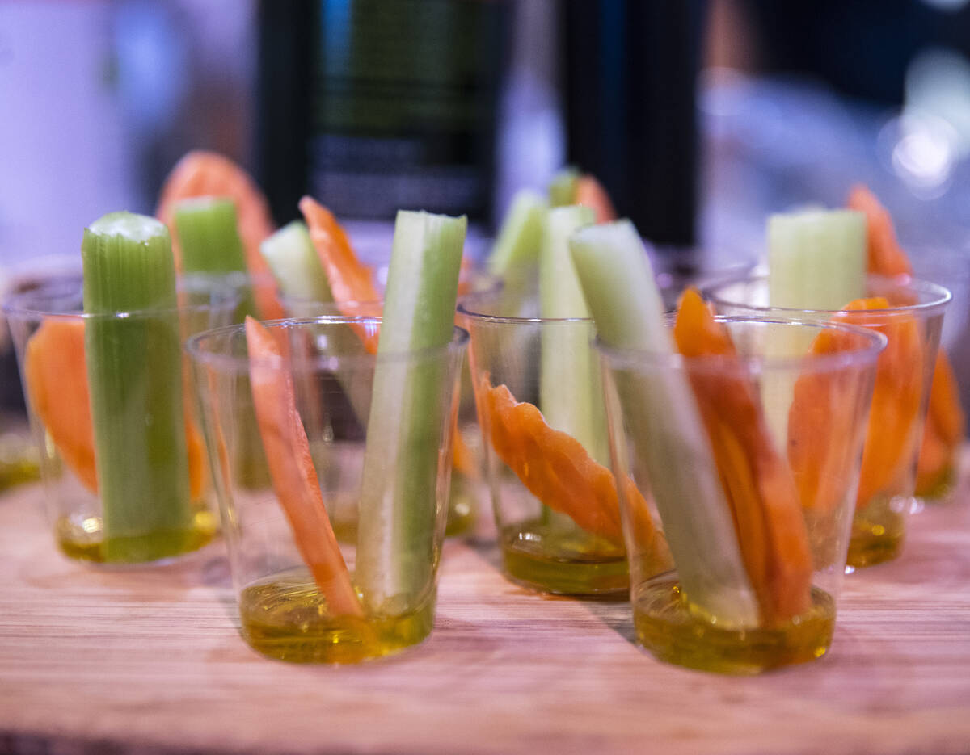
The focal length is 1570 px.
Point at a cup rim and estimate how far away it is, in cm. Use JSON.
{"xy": [758, 359], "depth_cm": 24.7}
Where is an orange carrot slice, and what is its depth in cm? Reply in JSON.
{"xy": [748, 466], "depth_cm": 25.0}
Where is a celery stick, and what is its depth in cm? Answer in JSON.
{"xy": [665, 424], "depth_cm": 25.0}
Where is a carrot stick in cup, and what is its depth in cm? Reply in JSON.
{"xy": [295, 471], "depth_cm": 25.5}
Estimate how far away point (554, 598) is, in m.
0.290
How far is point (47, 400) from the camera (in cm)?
31.5
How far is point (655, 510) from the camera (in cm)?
26.0
